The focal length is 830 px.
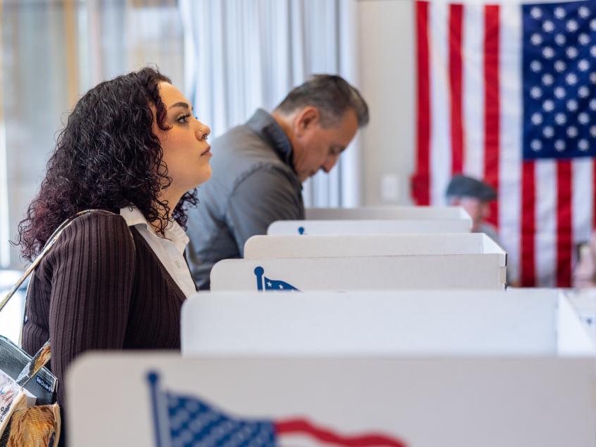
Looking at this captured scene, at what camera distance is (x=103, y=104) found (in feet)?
4.21

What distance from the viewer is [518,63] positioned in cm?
407

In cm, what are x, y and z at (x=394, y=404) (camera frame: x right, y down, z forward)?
(7, 12, 57)

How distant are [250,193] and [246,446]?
1399 millimetres

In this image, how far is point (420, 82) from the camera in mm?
4135

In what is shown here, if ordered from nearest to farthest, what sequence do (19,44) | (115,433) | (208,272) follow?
(115,433) → (208,272) → (19,44)

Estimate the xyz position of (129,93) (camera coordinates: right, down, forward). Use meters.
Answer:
(-0.26, -0.20, 1.29)

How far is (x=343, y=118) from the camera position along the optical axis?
2.30m

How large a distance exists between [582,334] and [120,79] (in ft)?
2.87

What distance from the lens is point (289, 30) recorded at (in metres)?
3.83

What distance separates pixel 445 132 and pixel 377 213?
213 cm

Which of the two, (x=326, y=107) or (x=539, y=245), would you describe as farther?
(x=539, y=245)

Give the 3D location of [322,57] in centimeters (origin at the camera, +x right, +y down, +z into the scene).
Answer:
(11, -77, 386)

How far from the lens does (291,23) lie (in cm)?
383

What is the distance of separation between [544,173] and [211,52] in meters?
1.73

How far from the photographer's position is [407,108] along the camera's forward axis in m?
4.18

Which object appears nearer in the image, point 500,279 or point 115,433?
point 115,433

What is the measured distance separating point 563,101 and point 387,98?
85 centimetres

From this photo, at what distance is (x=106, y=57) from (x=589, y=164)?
2396mm

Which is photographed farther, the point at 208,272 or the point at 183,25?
the point at 183,25

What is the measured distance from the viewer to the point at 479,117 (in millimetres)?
4131

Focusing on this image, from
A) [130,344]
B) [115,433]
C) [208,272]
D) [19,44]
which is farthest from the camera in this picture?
[19,44]

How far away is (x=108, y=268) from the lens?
1.09 meters
